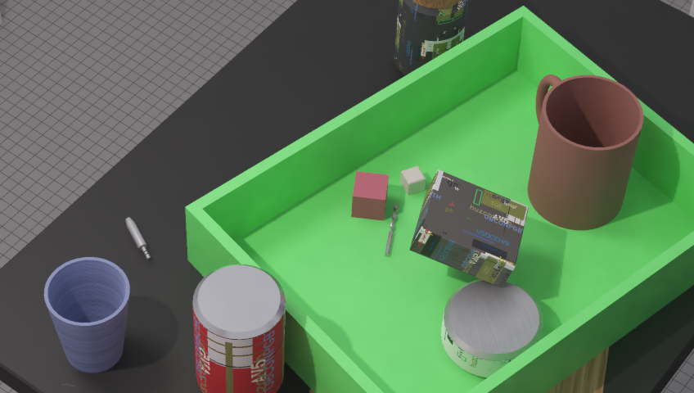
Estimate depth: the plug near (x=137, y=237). 5.2 ft.
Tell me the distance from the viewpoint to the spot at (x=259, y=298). 4.6 ft.
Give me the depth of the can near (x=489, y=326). 4.9 ft.
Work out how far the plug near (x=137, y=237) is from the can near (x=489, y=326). 1.1 ft.
